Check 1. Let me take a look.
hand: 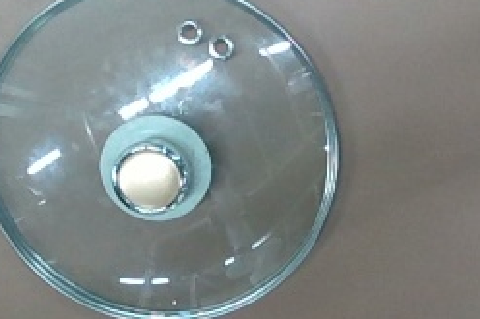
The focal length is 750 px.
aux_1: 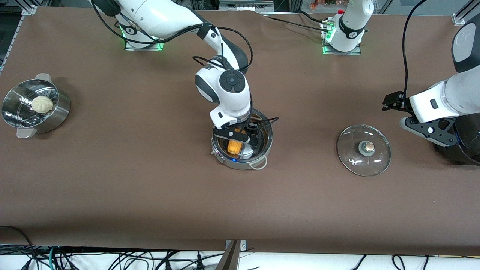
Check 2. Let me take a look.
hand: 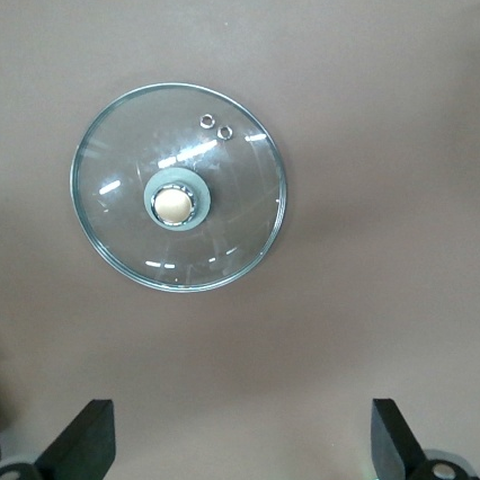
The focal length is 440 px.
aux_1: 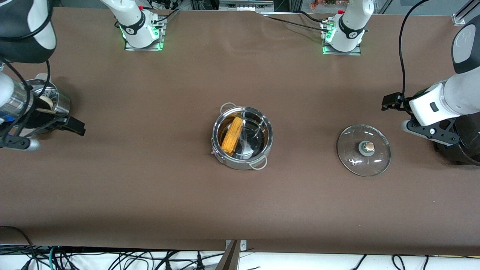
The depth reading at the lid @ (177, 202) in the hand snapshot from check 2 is forty-four centimetres.
